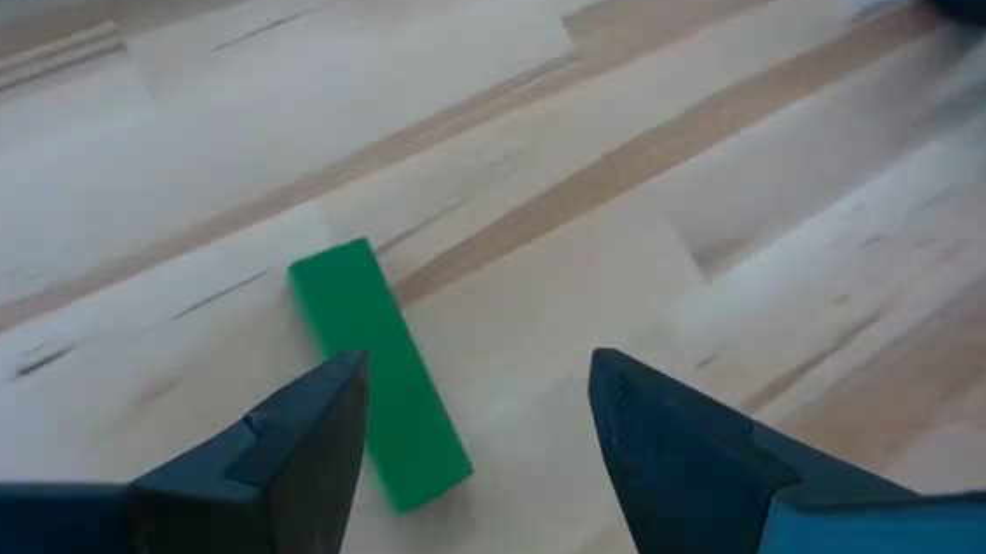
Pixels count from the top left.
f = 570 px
How far forward until the jaws are level with the green block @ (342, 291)? Answer: 5.2 centimeters
is the green block left of the jaws
(yes/no) Answer: Yes
